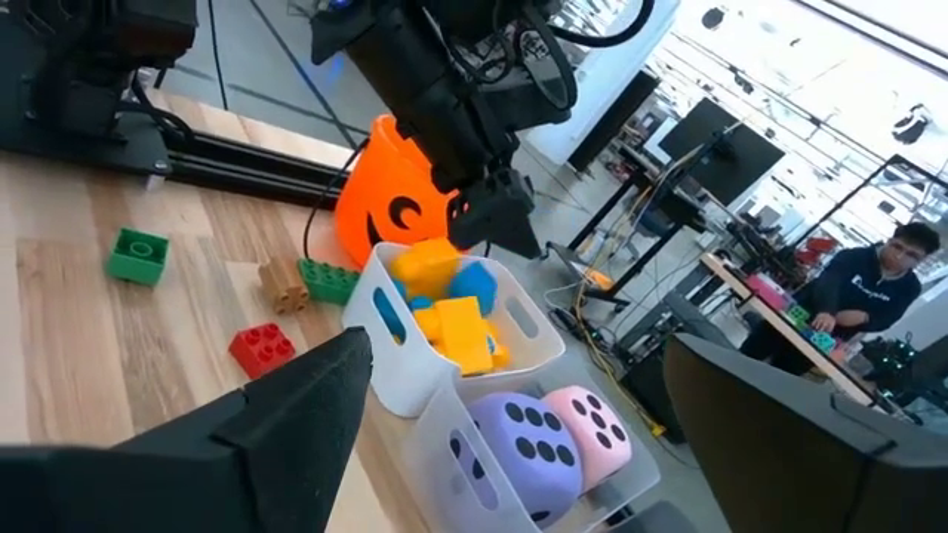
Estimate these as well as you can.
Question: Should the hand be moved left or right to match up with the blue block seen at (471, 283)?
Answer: left

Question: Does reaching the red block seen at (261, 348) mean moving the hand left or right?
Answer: Left, that's it.

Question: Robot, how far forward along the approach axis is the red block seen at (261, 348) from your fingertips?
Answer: Still 20.6 cm.

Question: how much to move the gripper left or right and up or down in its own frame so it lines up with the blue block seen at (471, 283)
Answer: Move the gripper 1.4 cm left and 12.1 cm down.

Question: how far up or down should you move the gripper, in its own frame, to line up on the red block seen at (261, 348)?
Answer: The up/down offset of the red block seen at (261, 348) from the tool axis, in the gripper's own frame, is 11.9 cm down.

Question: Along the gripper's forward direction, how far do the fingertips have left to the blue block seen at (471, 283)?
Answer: 33.6 cm forward.

